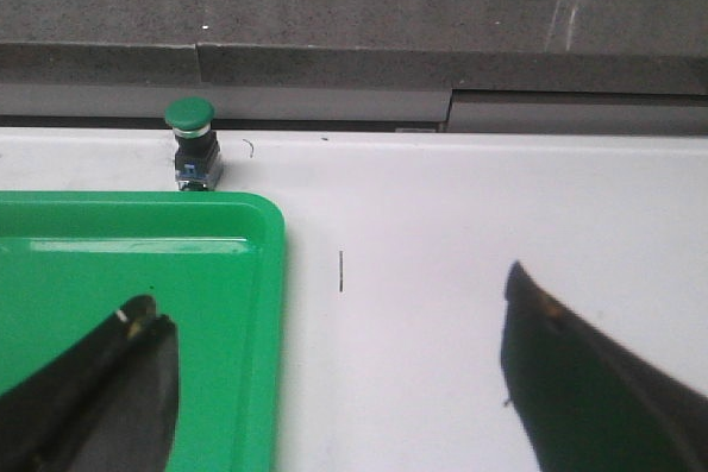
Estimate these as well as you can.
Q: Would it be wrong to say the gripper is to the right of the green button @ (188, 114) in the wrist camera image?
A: no
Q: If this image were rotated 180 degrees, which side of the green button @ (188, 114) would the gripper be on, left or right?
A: left
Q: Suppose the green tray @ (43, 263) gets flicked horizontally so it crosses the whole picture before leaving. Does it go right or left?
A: right
